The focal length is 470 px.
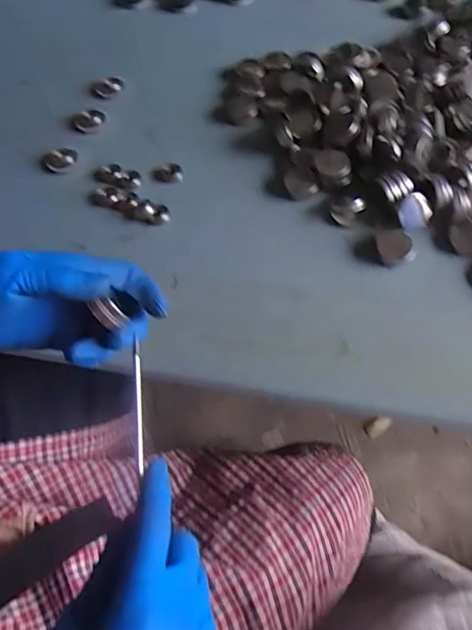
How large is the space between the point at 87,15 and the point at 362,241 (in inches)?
20.13

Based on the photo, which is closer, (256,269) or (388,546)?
(256,269)

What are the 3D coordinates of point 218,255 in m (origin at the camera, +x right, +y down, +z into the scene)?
(-0.015, -0.059, 0.438)

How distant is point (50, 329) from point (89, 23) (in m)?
0.51

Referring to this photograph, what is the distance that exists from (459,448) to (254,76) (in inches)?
34.14

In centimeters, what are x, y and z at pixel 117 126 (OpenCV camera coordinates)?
(-13.3, -21.7, 52.8)

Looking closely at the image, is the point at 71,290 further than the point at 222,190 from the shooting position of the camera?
No

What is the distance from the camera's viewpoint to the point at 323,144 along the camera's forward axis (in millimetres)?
456

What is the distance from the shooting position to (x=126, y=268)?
32.4 cm

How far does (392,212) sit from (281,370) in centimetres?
17.6

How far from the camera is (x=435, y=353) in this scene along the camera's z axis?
0.38m

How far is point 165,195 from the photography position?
18.61 inches

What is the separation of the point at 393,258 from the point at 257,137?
204mm

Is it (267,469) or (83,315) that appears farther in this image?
(267,469)

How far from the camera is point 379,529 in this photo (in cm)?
85.8

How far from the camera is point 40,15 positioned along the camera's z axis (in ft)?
2.13

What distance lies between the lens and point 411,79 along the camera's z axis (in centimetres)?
49.2

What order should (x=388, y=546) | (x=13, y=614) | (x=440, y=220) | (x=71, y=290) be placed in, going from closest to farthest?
1. (x=71, y=290)
2. (x=13, y=614)
3. (x=440, y=220)
4. (x=388, y=546)

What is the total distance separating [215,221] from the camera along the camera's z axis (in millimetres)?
458

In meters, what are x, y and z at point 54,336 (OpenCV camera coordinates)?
(-0.120, 0.012, 0.328)

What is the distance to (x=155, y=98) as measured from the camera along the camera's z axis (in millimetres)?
541

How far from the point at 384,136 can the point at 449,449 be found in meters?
0.80

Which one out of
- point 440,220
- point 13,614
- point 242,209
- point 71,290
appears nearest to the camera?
point 71,290
